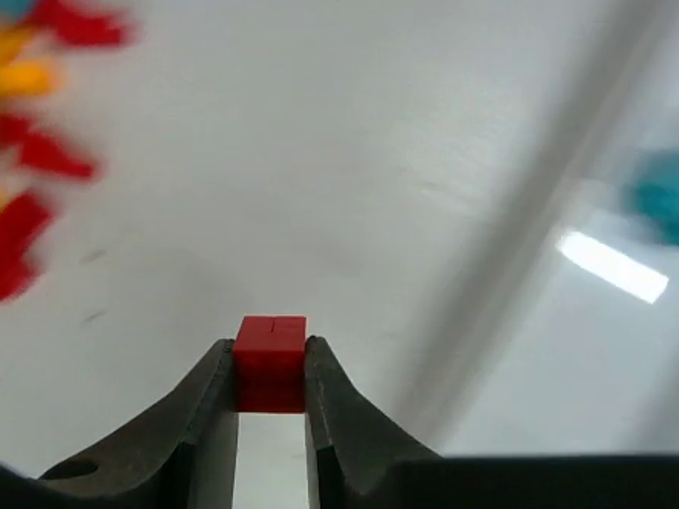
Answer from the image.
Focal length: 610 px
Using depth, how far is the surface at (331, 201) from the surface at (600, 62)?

0.113 meters

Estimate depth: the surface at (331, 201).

0.248 meters

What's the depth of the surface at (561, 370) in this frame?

0.241 meters

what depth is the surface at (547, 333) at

0.241 meters

